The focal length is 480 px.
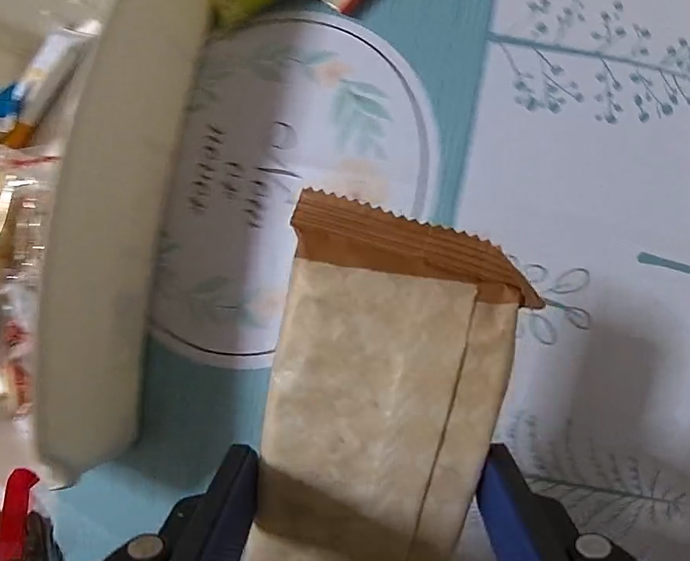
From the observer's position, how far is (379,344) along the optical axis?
0.349 feet

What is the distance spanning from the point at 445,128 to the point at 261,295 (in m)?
0.112

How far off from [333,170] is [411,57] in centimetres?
6.7

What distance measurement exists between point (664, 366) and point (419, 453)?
13.1 cm

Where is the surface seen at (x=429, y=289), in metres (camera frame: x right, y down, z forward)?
(0.019, 0.002, 0.105)

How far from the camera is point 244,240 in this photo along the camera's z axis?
8.81 inches

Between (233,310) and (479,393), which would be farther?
(233,310)

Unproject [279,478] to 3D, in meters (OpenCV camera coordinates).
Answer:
(-0.017, 0.048, 0.109)

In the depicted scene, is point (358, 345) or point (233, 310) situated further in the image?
point (233, 310)

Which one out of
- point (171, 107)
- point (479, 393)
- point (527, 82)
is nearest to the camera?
point (479, 393)

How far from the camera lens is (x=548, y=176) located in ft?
0.608

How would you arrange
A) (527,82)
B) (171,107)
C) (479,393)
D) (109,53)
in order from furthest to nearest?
(171,107) → (527,82) → (109,53) → (479,393)

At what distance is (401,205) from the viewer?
0.203 metres

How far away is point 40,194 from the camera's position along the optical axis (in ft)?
0.716

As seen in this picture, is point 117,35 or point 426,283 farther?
point 117,35

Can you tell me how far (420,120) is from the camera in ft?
0.668

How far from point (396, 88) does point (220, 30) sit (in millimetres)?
115

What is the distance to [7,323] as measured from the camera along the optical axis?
23.1 centimetres

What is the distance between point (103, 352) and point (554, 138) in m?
0.216

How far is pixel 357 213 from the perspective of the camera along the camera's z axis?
4.35 inches

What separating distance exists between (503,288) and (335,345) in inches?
1.59

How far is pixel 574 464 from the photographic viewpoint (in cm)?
17.2

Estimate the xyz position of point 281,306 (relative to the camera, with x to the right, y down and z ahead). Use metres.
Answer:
(-0.029, 0.012, 0.216)
